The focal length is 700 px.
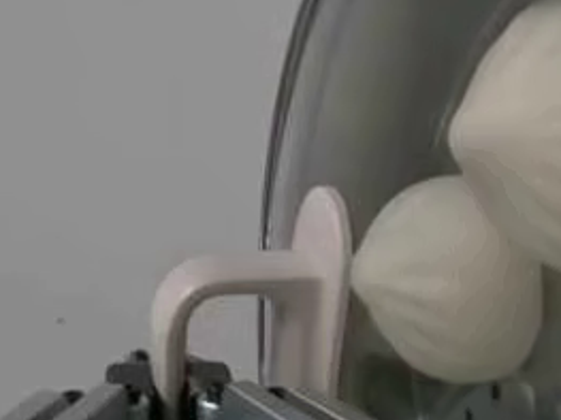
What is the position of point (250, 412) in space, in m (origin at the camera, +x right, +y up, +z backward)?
(-0.009, -0.054, -0.189)

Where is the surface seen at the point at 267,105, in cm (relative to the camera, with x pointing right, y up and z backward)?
(-1.1, 7.3, -49.8)

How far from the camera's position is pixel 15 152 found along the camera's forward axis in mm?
453

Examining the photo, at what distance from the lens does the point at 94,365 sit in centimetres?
49.3

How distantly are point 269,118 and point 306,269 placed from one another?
308 millimetres

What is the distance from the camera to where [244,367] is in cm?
52.5

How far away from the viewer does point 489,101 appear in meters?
0.200

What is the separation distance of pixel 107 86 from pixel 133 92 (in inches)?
0.71

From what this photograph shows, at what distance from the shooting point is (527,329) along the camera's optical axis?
10.08 inches

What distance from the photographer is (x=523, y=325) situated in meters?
0.254

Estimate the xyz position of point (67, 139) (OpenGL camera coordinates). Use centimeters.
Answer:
(-14.5, 4.8, -46.2)

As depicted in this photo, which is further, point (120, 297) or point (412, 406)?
point (120, 297)

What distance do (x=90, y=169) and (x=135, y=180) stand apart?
3.2cm

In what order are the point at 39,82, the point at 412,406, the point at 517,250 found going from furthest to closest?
the point at 39,82, the point at 412,406, the point at 517,250

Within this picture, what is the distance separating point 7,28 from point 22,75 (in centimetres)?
3.2

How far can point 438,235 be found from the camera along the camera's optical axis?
0.261 metres

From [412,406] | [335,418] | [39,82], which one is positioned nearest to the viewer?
[335,418]

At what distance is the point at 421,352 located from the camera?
0.273 meters

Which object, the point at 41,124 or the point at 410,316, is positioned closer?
the point at 410,316

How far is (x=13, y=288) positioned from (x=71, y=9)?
19.7 centimetres

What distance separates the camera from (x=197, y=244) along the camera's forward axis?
0.500 meters

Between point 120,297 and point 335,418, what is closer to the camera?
point 335,418

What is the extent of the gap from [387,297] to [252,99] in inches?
10.02
